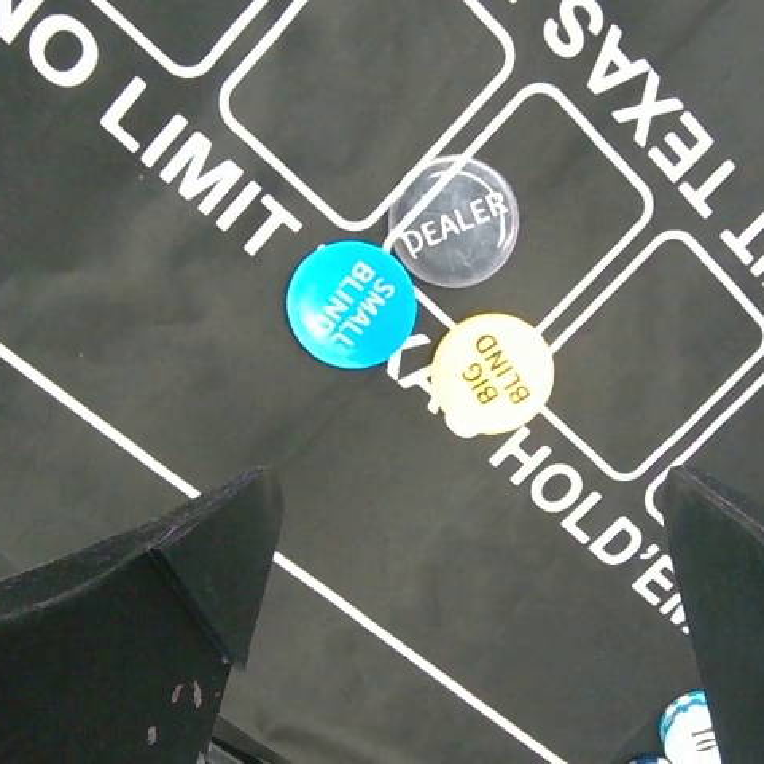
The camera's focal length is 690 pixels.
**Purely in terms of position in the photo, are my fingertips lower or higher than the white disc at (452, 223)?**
Lower.

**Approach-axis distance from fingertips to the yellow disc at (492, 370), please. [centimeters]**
Approx. 10.6cm.

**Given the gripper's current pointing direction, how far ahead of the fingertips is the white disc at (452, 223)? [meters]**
Approx. 0.140m.

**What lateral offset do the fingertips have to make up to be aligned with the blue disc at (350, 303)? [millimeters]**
47mm left.

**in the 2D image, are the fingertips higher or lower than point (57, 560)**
Higher.

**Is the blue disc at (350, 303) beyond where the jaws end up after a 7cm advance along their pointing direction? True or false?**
true

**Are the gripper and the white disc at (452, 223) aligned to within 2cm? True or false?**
false

